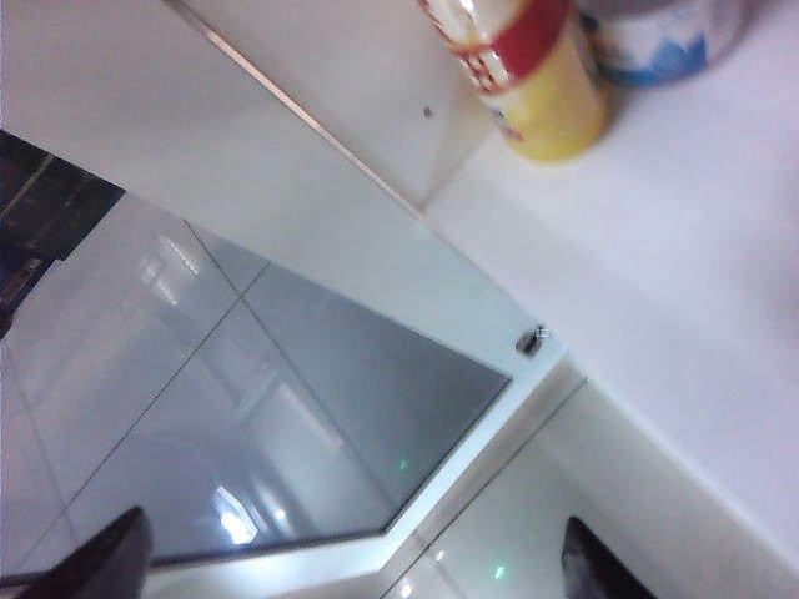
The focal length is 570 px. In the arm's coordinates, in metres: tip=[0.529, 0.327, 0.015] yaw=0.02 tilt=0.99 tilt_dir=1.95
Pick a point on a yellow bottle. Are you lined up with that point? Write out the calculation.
Yellow bottle: pixel (519, 49)
Going straight down, the gripper lands at: (685, 514)
Error right in the picture: about -0.001 m
Error up in the picture: about 0.202 m
Picture right, in the arm's axes = (cos(yaw), sin(yaw)) = (cos(0.02), sin(0.02)) = (1.000, 0.020)
Picture up, in the arm's axes = (-sin(yaw), cos(yaw)) = (-0.020, 1.000)
Move = error right * picture right + error up * picture up = -0.001 * (1.000, 0.020) + 0.202 * (-0.020, 1.000) = (-0.005, 0.202) m
Goal = tip + move = (0.529, 0.327) + (-0.005, 0.202) = (0.524, 0.529) m
Distance to move = sqrt((-0.005)^2 + 0.202^2) = 0.202 m
Lined up (within 0.02 m)? 0.202 >= 0.02, so no
